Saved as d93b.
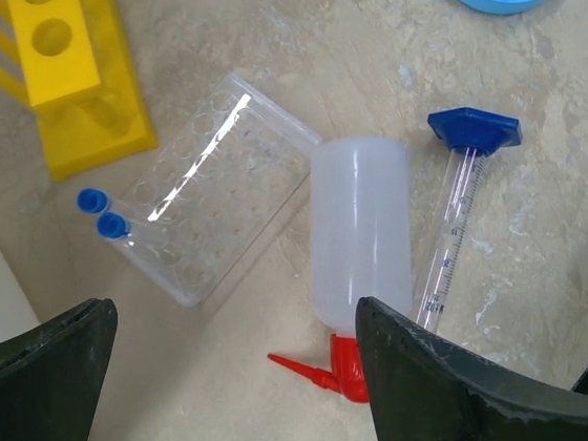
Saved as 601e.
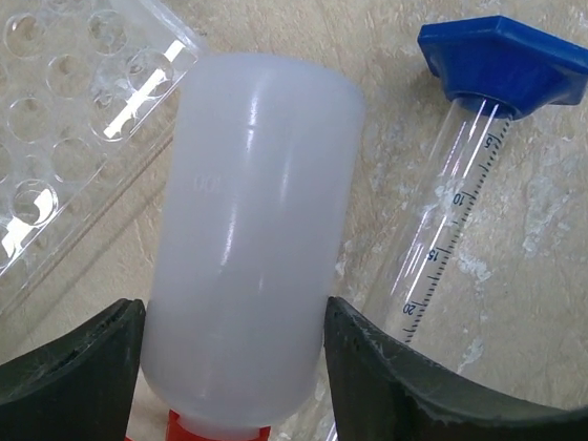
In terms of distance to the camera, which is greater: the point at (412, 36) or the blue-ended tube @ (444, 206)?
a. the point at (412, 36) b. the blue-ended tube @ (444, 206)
a
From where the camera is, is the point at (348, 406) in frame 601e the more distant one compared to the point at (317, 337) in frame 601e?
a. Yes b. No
b
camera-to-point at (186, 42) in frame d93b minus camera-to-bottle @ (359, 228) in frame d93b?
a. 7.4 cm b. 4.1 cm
a
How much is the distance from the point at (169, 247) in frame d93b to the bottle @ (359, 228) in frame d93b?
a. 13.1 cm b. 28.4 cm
a
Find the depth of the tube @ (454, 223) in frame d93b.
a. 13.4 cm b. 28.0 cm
b
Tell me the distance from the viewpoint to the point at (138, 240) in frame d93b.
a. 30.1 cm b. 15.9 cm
a
